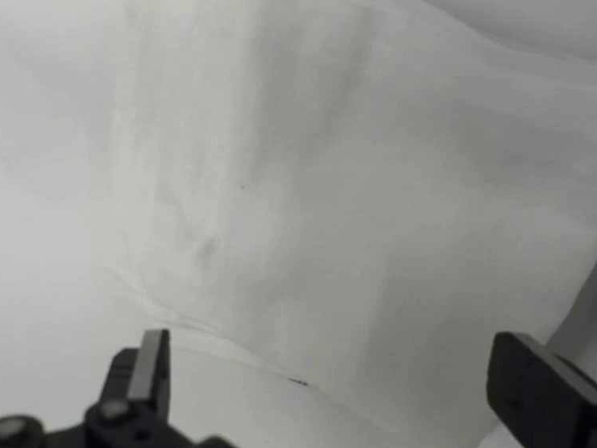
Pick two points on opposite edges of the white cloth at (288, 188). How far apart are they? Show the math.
Actual span ~ 17.9 cm
Edge pixels: (114, 135), (583, 278)
Span in the image = sqrt((583 - 114)**2 + (278 - 135)**2) = 490 px
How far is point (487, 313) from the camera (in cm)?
19.6
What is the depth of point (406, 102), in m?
0.181
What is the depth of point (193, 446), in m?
0.099
